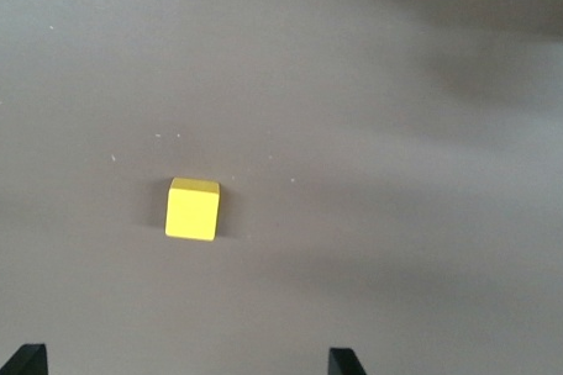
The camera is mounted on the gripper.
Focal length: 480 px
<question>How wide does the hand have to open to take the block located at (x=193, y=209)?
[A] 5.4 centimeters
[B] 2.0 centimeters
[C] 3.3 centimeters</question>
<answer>A</answer>
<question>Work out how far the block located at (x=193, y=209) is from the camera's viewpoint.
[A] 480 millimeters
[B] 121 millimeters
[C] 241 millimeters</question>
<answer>A</answer>
